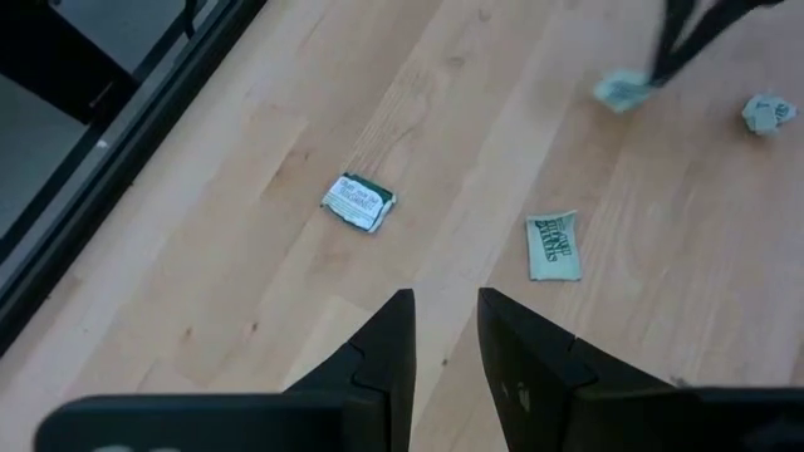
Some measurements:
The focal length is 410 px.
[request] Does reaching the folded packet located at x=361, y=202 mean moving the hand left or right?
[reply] left
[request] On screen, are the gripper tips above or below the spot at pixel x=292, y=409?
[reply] Above.
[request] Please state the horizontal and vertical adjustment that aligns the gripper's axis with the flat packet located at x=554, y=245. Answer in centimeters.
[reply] 9.6 right / 5.4 down
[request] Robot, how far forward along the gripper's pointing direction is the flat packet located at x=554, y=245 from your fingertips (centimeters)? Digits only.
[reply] 17.3
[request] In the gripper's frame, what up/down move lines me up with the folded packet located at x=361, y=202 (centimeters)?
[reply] 3.2 down
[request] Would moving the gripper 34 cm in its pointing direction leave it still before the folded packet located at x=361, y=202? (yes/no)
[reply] No.
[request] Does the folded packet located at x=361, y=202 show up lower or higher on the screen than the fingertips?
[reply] Higher.
